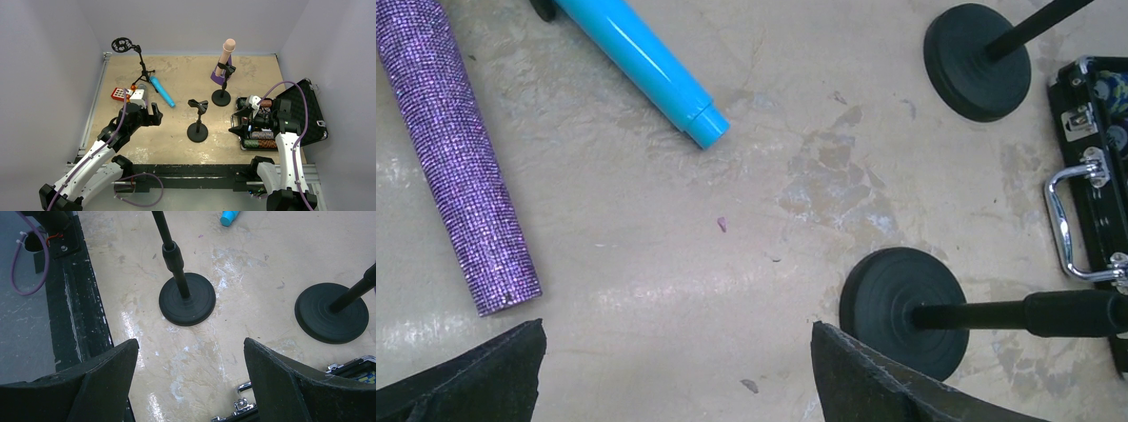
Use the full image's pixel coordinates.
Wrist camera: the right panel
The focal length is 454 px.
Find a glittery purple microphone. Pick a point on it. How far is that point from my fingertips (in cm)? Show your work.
Where the fingertips would meet: at (677, 330), depth ≈ 14.8 cm
Glittery purple microphone: at (453, 157), depth ≈ 24.3 cm
Ahead = object depth - fingertip depth = 24.3 - 14.8 = 9.5 cm
Right of the fingertips ≈ -12.7 cm
Down from the fingertips ≈ -7.7 cm
Straight-line distance = √(ahead² + right² + down²) = √(9.5² + (-12.7)² + (-7.7)²) = 17.6 cm
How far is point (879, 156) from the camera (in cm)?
37.0
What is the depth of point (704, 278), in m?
0.312
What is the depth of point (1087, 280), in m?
0.393
